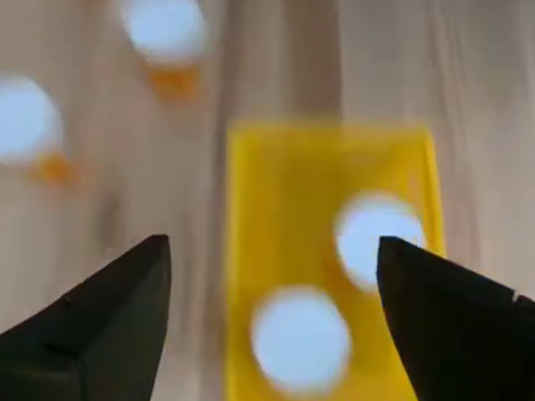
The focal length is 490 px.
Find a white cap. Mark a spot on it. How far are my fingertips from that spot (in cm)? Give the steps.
Where the fingertips would meet: at (282, 253), depth ≈ 10.9 cm
White cap: at (301, 331), depth ≈ 23.0 cm
Ahead = object depth − fingertip depth = 23.0 − 10.9 = 12.1 cm
Right of the fingertips ≈ 2.1 cm
Down from the fingertips ≈ 5.8 cm
Total distance = √(ahead² + right² + down²) = √(12.1² + 2.1² + 5.8²) = 13.6 cm
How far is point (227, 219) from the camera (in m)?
0.31
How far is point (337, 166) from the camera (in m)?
0.29
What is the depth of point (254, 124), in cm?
33.3
